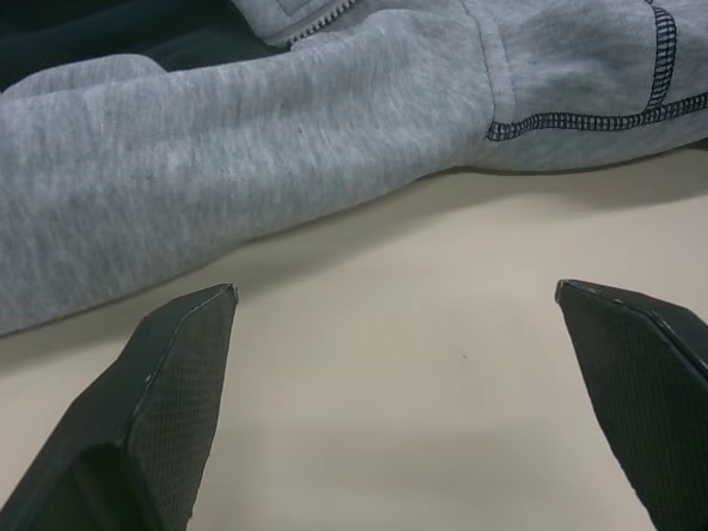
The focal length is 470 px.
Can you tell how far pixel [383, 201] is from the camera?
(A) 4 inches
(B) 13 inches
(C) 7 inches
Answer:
(C) 7 inches
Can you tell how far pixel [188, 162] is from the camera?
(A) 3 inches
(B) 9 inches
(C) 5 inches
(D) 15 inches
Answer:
(C) 5 inches
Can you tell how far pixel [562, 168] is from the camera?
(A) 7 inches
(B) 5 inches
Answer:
(A) 7 inches
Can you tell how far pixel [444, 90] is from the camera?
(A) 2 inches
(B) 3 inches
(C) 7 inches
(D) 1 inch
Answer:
(C) 7 inches
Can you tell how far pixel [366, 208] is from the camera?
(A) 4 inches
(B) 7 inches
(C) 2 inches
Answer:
(B) 7 inches
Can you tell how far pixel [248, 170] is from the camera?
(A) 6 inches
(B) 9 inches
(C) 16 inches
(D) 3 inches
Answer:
(A) 6 inches
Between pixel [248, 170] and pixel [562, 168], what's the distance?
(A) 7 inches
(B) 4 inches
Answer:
(B) 4 inches
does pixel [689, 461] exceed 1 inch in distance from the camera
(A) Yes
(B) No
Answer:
(A) Yes
